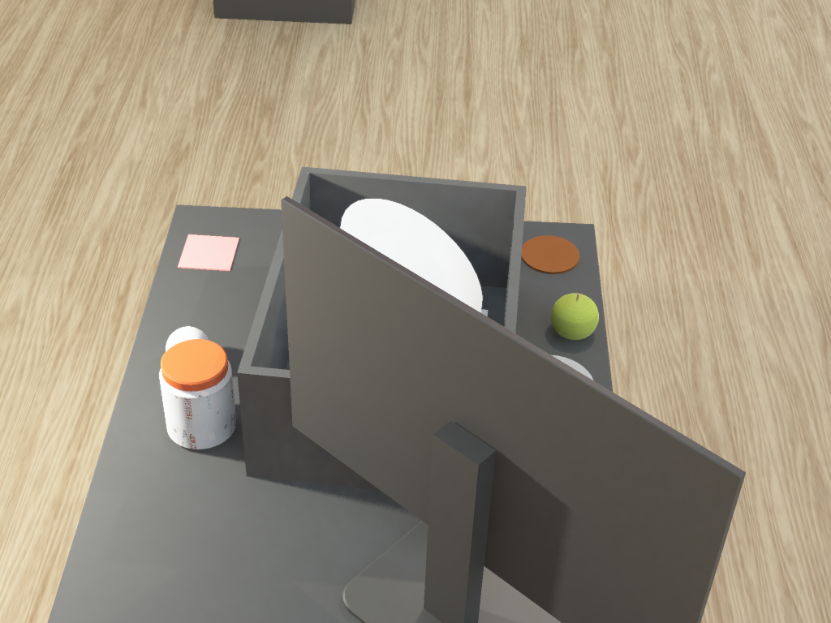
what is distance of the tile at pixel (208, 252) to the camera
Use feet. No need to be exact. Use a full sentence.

The tile at pixel (208, 252) is at a depth of 6 feet.

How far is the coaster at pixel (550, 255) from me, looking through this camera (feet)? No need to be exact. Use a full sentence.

The coaster at pixel (550, 255) lies at roughly 6 feet from the camera.

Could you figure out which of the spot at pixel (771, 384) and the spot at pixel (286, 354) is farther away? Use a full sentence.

Seen from the camera, of the spot at pixel (771, 384) and the spot at pixel (286, 354) the further one is the spot at pixel (771, 384).

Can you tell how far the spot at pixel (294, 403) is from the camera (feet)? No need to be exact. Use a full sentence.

From the viewpoint of this photo, the spot at pixel (294, 403) is 5 feet away.

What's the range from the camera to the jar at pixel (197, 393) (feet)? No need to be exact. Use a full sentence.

In camera coordinates, the jar at pixel (197, 393) has a depth of 5 feet.

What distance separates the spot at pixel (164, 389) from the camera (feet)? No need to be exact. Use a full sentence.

The distance between the camera and the spot at pixel (164, 389) comes out to 5 feet.

